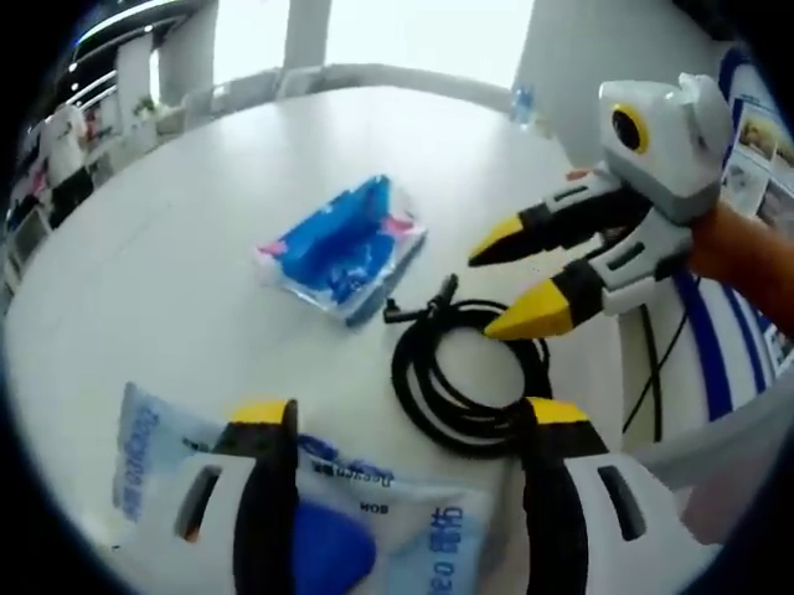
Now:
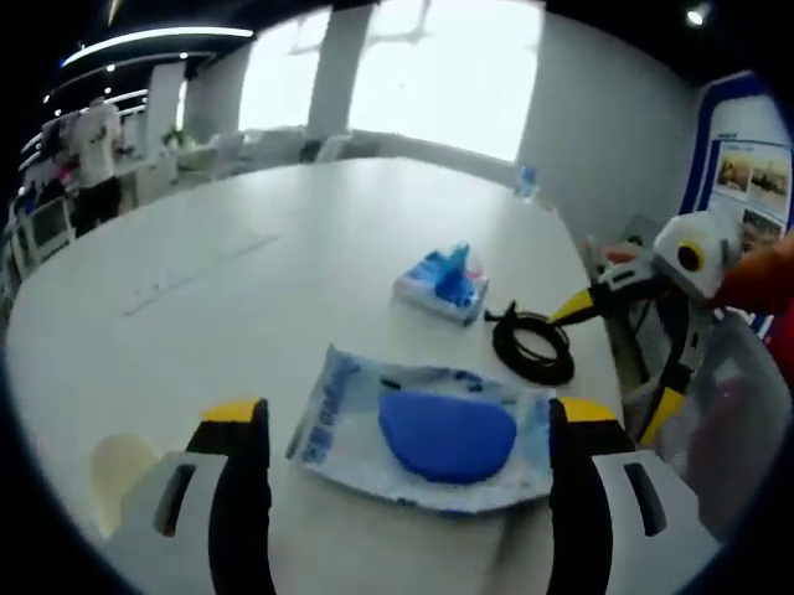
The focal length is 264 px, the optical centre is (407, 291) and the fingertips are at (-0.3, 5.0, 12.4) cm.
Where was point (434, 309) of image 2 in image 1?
[300, 298]
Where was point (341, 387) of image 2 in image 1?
[144, 442]
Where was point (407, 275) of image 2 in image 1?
[281, 240]
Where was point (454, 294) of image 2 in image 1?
[339, 268]
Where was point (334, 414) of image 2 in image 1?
[140, 474]
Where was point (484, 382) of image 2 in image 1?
[337, 461]
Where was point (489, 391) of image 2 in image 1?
[343, 481]
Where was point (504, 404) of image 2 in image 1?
[365, 511]
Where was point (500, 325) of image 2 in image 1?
[413, 330]
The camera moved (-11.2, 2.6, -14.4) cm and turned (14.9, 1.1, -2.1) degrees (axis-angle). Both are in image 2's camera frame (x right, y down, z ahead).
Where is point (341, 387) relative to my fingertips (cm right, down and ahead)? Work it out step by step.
In image 1: (144, 442)
Lens distortion: too large to triangulate
Estimated depth ≈ 18.8 cm
Right of the camera ≈ -5.0 cm
Down from the camera ≈ 7.4 cm
Offset = (right, down, depth) − fingertips = (-5.0, 7.4, 18.8) − (-0.3, 5.0, 12.4) = (-4.7, 2.4, 6.4) cm
Is that point where the fingertips would close? no
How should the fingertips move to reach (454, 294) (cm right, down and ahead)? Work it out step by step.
In image 1: (339, 268)
Lens distortion: small
Without the rotation = (339, 268) rotated by (-14.9, -1.1, 2.1) degrees = (332, 335)
Disparity in x = 332 − 454 = -122 px
Pixels from centre = 332 − 407 = -75 px
Depth = (focal length × move right − pixels from centre × move ahead) / disparity = (264 × (-11.2) − (-75) × (-14.4)) / (-122) = (-2956.8 − 1080) / (-122) = -4036.8 / (-122) = 33.1 cm
Right of the camera = (x − centre x) × depth / focal length = (454 − 407) × 33.1 / 264 = 5.9 cm
Down from the camera = (y − centre y) × depth / focal length = (294 − 291) × 33.1 / 264 = 0.4 cm
Offset = (right, down, depth) − fingertips = (5.9, 0.4, 33.1) − (-0.3, 5.0, 12.4) = (6.2, -4.6, 20.7) cm
Is that point where the fingertips would close? no
